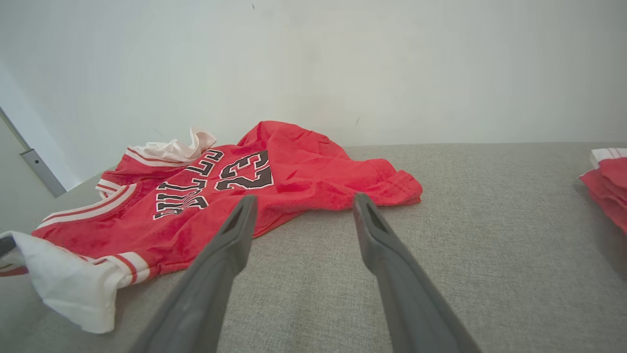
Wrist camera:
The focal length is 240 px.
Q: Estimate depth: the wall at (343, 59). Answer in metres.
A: Its depth is about 0.475 metres.
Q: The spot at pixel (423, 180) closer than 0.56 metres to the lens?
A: Yes.
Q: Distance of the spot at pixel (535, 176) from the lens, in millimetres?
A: Depth: 251 millimetres.
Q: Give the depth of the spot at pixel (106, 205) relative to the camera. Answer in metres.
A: Roughly 0.286 metres.
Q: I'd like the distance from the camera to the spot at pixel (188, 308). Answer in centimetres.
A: Close to 5.9 centimetres.
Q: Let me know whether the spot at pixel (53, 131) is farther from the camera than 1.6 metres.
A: No.
